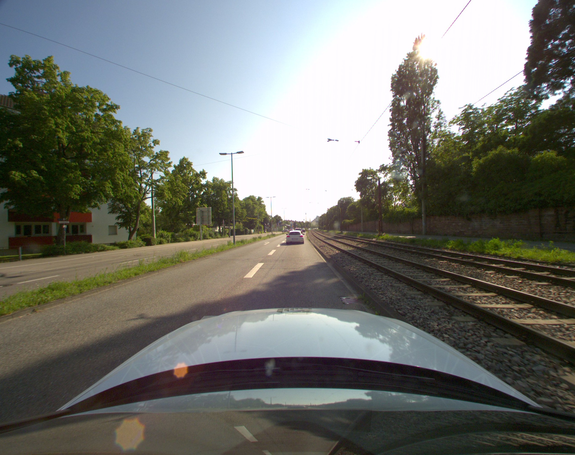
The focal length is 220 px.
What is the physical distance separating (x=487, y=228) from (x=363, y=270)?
620 inches

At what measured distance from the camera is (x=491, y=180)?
52.8 feet

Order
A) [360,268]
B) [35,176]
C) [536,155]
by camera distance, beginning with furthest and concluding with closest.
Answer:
[536,155] → [35,176] → [360,268]

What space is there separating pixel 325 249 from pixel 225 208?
48095mm

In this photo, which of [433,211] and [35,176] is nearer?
[35,176]

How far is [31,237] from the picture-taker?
22.0 m

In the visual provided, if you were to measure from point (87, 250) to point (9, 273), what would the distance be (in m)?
9.94

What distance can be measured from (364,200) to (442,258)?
1371 inches

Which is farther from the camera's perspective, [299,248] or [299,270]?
[299,248]

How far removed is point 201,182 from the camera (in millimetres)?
48178

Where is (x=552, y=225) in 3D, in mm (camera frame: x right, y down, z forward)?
(14842, -25, 12237)

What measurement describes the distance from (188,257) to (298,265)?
5970mm

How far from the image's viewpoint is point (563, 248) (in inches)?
365

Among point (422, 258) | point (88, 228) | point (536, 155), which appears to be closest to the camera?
point (422, 258)

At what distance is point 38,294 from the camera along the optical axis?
4.82 m

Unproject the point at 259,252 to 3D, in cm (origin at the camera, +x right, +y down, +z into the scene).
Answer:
(-225, 178, 1515)

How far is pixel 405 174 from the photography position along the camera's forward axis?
85.4 feet

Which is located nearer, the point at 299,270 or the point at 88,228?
the point at 299,270

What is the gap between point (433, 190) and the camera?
2203 cm

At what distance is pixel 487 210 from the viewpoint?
15.9 meters

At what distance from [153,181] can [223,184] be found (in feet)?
100

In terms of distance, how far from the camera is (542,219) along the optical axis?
12716 millimetres

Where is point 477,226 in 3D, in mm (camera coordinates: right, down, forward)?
(15158, 4, 17563)
